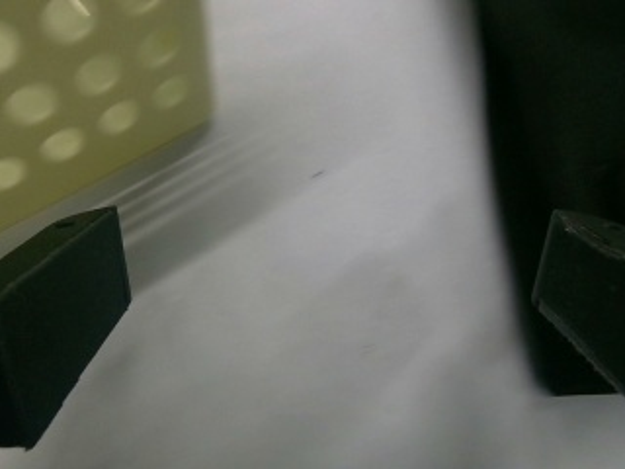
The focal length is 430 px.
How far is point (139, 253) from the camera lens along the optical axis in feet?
0.385

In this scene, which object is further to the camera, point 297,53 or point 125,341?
point 297,53

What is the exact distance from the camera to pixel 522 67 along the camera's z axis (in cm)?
15.3

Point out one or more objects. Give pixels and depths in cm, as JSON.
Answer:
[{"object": "yellow basket", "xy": [8, 126], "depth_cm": 9.0}, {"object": "black glove", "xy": [604, 118], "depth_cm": 12.5}]

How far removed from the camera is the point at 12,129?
91 millimetres

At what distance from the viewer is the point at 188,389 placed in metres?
0.105

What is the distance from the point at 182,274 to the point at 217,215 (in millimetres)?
20

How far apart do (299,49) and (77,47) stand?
0.086m

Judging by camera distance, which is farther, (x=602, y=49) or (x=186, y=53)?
(x=602, y=49)

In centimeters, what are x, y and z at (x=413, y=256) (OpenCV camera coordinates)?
(2.9, 0.7, 12.5)

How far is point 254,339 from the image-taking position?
0.111m

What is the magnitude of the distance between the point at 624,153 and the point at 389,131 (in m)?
0.066

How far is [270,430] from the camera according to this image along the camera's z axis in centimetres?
10.3

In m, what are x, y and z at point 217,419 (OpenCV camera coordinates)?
(-0.023, 0.045, 0.103)

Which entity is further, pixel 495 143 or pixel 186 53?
pixel 495 143

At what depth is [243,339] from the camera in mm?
111

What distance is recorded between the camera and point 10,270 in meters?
0.061

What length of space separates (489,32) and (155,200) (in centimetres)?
14.0
